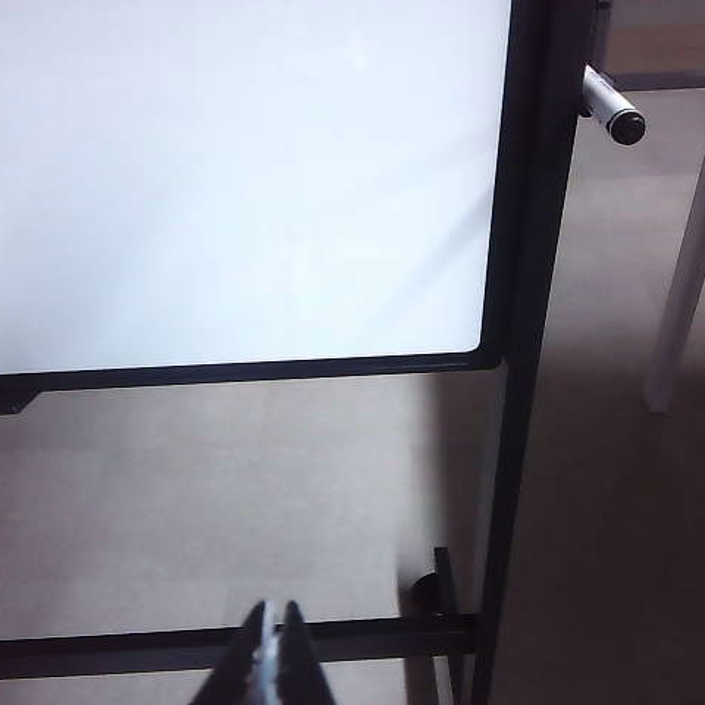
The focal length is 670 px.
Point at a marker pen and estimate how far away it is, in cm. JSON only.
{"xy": [611, 110], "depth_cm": 33.8}
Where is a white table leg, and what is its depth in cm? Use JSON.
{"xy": [702, 221], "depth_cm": 118.4}
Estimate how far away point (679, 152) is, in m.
2.45
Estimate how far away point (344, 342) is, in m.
0.45
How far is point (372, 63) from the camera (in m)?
0.35
